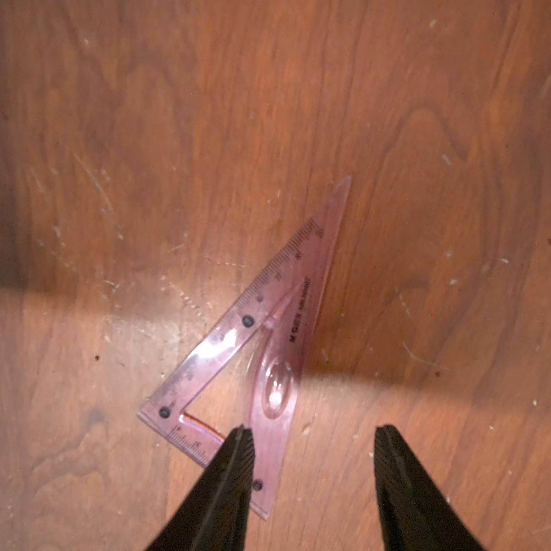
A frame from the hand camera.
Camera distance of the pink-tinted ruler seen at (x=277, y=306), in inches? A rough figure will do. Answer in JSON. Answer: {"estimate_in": 4}
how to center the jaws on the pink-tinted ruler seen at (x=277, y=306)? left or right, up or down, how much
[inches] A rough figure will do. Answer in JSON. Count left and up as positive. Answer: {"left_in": 1, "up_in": 1}
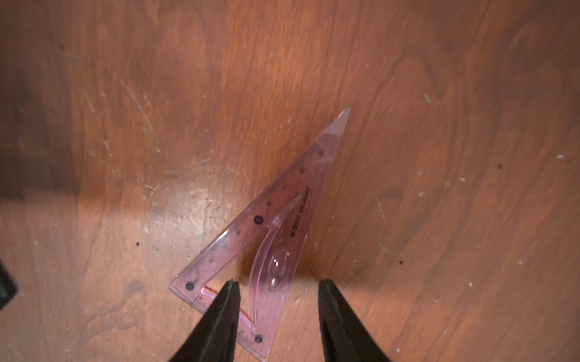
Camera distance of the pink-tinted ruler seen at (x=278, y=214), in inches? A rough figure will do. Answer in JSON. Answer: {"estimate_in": 4}
